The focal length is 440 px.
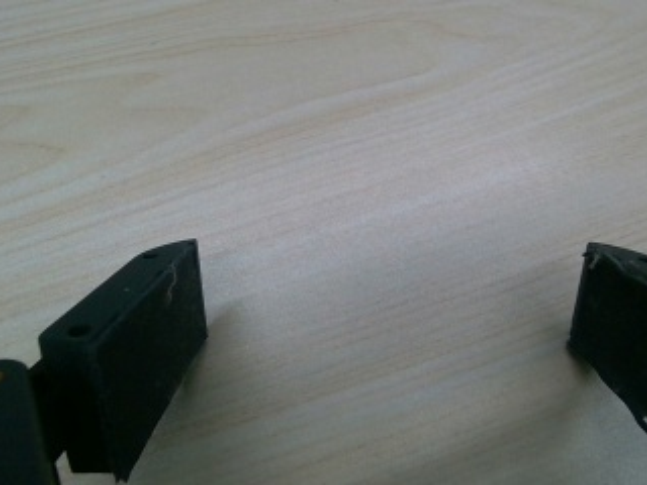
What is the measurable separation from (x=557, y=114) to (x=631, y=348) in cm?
8.1

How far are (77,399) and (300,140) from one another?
0.289 feet

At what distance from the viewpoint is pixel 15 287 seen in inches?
4.47

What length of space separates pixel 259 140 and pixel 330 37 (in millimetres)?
49

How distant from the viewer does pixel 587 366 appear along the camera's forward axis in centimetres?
9.5

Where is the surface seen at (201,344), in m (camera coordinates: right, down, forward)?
(-0.028, 0.023, 0.103)

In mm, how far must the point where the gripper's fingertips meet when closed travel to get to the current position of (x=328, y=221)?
20

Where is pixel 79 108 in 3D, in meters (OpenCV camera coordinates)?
(-0.075, -0.042, 0.140)

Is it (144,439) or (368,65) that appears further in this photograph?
(368,65)

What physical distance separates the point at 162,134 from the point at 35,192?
0.038 m

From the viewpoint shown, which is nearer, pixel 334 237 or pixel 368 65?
pixel 334 237

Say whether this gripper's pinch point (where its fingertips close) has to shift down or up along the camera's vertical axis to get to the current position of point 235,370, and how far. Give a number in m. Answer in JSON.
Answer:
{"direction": "down", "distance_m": 0.022}

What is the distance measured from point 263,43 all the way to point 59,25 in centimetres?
7.3

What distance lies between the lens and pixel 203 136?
0.431 feet

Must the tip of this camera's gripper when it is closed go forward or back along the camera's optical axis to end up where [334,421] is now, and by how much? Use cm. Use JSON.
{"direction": "back", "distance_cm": 1.8}

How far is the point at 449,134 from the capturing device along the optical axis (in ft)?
0.415

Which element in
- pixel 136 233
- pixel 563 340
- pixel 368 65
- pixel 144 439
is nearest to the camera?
pixel 144 439

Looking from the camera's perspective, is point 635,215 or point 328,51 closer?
point 635,215

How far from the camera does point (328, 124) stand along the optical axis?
0.429ft

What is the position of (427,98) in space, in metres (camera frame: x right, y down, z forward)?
(0.032, -0.045, 0.133)

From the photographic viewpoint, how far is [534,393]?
0.094 m

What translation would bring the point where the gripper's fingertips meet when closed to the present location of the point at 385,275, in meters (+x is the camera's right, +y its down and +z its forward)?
(-0.001, 0.001, -0.004)

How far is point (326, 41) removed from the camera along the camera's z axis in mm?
147

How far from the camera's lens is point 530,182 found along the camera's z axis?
117 millimetres

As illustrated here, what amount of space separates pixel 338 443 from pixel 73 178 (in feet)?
0.332

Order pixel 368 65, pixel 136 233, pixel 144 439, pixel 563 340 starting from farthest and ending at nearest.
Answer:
pixel 368 65, pixel 136 233, pixel 563 340, pixel 144 439

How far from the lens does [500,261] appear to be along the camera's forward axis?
10.7cm
